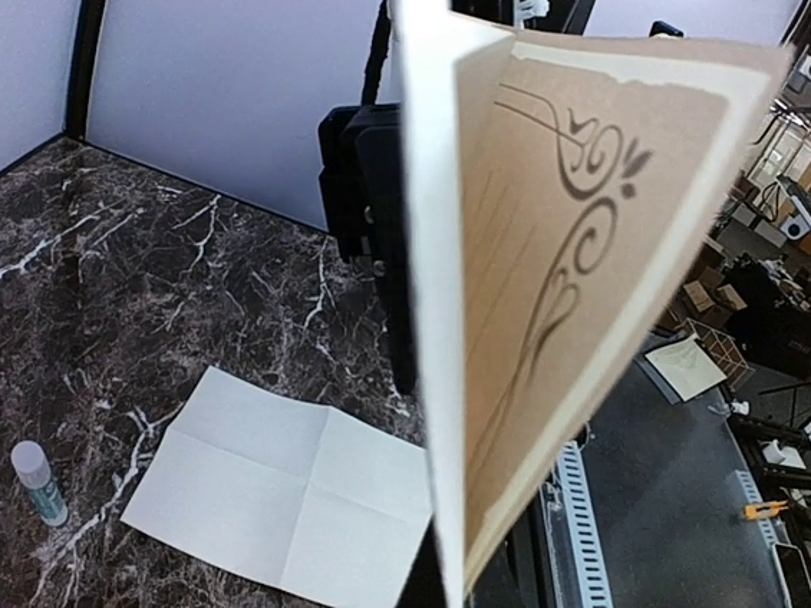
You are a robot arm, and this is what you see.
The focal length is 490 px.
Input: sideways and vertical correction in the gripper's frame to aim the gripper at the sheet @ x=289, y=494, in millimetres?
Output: Left 135 mm / down 235 mm.
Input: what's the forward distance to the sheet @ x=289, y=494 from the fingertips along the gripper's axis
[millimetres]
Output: About 195 mm.
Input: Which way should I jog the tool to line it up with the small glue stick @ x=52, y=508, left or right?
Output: Left.
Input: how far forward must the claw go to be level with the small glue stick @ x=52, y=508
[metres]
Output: About 0.081 m.
